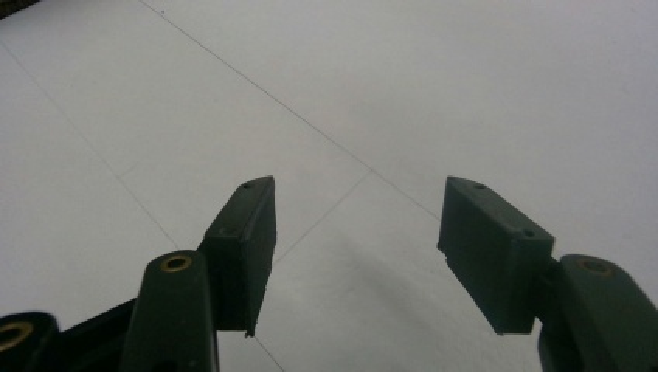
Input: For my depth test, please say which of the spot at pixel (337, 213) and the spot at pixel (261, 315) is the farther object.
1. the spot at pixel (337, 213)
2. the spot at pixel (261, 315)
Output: 1. the spot at pixel (337, 213)
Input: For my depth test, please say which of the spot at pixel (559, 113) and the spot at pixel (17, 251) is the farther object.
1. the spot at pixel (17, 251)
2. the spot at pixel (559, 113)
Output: 2. the spot at pixel (559, 113)
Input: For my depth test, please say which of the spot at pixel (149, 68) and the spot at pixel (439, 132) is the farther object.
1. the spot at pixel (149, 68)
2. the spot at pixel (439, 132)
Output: 1. the spot at pixel (149, 68)
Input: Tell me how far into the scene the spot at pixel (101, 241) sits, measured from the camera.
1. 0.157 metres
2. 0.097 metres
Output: 1. 0.157 metres
